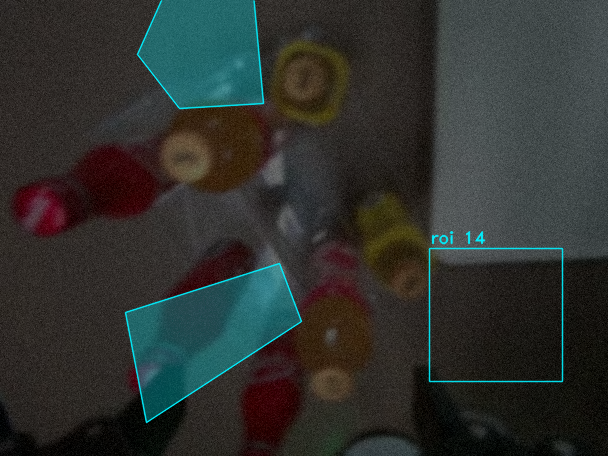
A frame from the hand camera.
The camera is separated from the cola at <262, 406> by 30.0cm.
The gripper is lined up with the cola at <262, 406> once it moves 4.0cm left and 9.1cm down.
